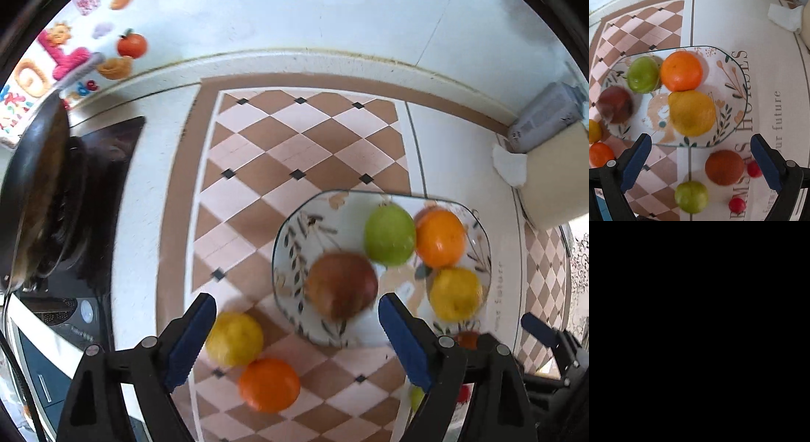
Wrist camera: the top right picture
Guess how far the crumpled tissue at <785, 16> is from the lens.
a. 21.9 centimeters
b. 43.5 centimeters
a
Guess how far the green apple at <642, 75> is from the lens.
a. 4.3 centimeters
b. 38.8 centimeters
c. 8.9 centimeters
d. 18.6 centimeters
d
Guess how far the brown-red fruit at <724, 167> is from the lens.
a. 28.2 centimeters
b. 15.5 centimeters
b
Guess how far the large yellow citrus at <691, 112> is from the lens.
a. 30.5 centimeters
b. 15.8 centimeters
b
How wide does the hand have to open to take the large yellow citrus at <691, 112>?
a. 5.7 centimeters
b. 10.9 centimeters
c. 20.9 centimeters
a
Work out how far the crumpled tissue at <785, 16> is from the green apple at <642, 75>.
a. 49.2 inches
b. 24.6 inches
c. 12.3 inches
c
